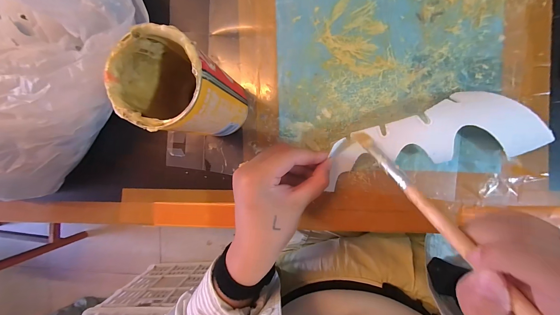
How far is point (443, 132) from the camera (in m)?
0.22
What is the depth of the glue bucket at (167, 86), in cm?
20.4
